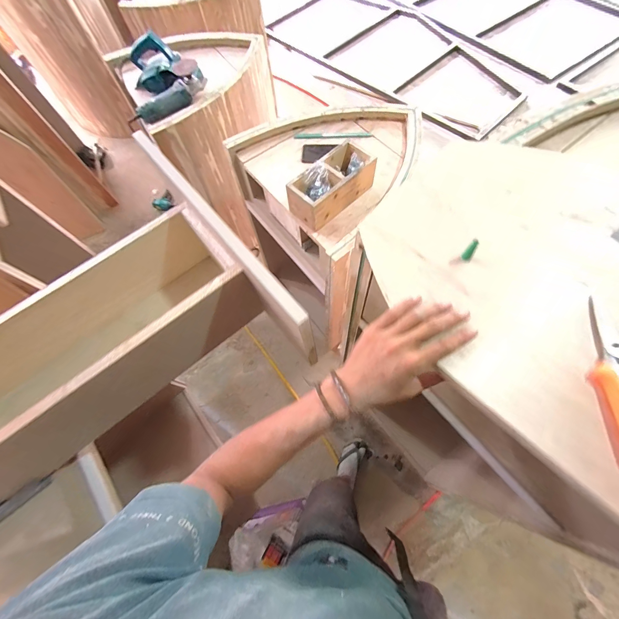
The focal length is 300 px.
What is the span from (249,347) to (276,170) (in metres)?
1.002

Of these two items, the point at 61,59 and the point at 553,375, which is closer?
the point at 553,375

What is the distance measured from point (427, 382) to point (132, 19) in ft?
7.233

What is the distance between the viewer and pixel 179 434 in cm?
155.5

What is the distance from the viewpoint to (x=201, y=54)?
1286 millimetres

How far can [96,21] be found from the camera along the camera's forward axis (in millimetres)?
1842

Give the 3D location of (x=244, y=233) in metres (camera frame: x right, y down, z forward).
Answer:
(-0.386, -0.451, 1.748)

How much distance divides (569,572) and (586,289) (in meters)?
1.516

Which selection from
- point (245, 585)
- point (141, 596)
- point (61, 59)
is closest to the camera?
point (141, 596)

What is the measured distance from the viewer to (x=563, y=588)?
3.838 ft

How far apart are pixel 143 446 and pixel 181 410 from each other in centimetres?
23.6

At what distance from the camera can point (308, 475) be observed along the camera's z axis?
145.9 cm

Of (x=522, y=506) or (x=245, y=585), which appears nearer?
(x=245, y=585)

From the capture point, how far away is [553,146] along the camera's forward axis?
0.553 m

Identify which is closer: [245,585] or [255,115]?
[245,585]

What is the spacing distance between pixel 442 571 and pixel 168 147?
2.016 meters

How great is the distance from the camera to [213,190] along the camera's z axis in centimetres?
141.8

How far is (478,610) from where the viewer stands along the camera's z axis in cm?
118.0

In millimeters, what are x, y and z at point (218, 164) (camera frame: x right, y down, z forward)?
(-410, -655, 1339)

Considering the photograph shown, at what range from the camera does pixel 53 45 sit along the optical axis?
5.916ft

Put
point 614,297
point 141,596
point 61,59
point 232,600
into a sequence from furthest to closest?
point 61,59
point 614,297
point 232,600
point 141,596

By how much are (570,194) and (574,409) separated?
0.310 metres

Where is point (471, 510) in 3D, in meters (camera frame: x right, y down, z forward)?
(0.710, 0.883, 1.301)
